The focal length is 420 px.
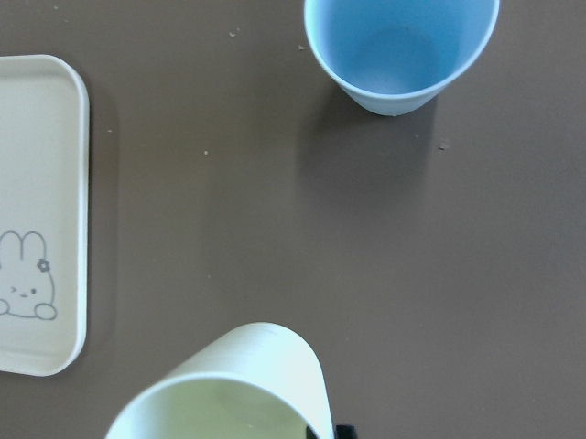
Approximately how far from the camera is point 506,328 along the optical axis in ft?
0.797

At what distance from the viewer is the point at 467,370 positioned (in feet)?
0.813

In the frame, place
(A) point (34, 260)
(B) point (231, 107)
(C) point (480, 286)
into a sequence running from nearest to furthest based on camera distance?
(C) point (480, 286)
(B) point (231, 107)
(A) point (34, 260)

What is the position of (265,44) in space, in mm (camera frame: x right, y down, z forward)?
(-18, -110, 268)

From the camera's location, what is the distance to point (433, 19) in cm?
22.8

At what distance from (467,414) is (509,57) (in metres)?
0.209

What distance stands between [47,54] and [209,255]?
7.35 inches

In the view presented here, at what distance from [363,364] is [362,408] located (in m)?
0.027

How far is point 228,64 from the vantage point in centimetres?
27.3

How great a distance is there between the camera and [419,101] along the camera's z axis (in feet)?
0.660

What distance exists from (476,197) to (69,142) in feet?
0.889

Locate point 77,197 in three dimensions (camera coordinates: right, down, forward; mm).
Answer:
(-151, -15, 295)

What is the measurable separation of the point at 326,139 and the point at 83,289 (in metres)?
0.197

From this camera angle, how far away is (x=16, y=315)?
0.308 metres

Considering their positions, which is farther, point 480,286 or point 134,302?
point 134,302

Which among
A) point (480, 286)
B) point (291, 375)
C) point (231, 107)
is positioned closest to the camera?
point (291, 375)

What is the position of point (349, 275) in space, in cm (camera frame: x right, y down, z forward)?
(3.4, 3.6, 26.1)

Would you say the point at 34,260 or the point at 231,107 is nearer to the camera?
the point at 231,107

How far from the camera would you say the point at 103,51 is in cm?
29.1

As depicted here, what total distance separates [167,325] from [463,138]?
22.3cm

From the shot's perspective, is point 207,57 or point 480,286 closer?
point 480,286

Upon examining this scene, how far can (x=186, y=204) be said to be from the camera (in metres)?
0.281

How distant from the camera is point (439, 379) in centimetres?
25.1
